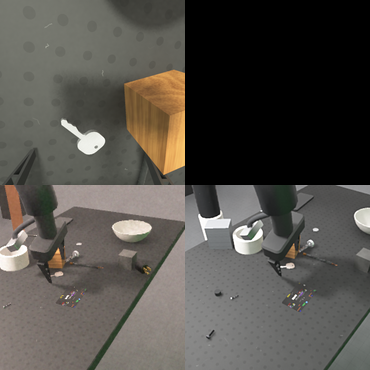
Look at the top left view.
How far are the fingers' ends from the key in inches?
Around 0.6 inches
